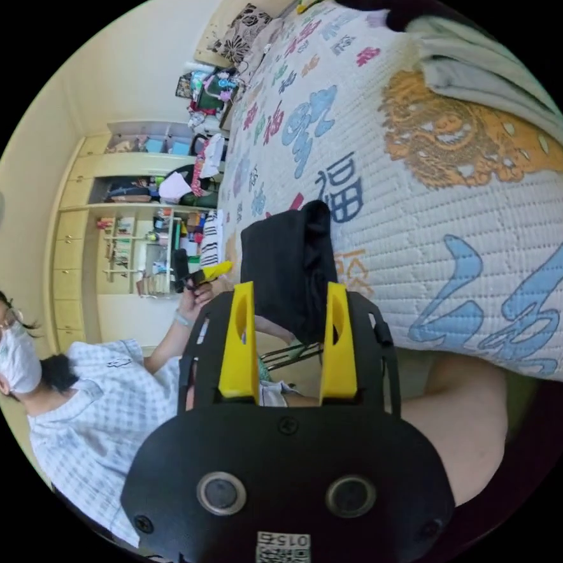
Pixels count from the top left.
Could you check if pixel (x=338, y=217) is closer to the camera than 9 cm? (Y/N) N
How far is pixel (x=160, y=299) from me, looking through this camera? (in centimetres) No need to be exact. 280 cm
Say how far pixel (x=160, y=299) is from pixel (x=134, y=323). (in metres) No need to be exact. 0.72 m
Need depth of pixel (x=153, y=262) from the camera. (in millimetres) 2682 mm
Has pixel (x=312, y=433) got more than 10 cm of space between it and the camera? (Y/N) N
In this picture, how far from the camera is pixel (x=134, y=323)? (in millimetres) 2552 mm
